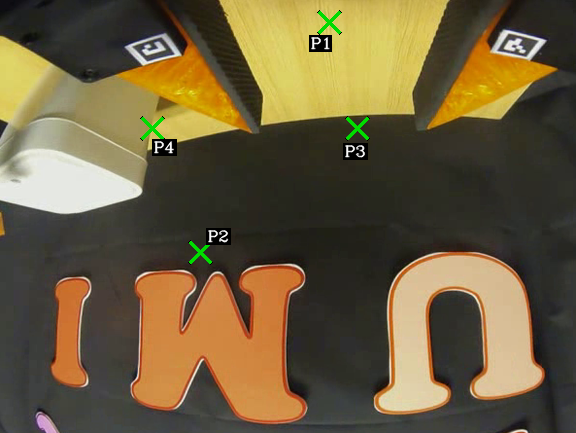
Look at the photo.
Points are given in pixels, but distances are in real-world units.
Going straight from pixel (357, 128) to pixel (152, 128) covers 43.0 cm.
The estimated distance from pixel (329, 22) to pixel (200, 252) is 49.0 cm.
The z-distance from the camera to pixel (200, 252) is 57.4 cm.
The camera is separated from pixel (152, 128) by 60.4 cm.
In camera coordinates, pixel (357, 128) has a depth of 59.4 cm.
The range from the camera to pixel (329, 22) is 35.6 cm.
